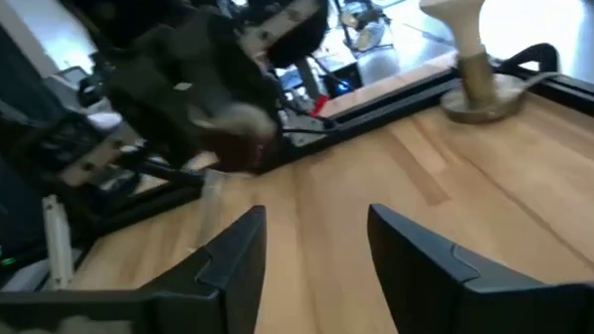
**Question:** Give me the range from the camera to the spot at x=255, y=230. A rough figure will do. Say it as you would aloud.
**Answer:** eight centimetres

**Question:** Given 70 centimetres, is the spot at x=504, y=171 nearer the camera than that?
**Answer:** yes

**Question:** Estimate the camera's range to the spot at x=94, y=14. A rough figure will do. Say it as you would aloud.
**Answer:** sixteen centimetres

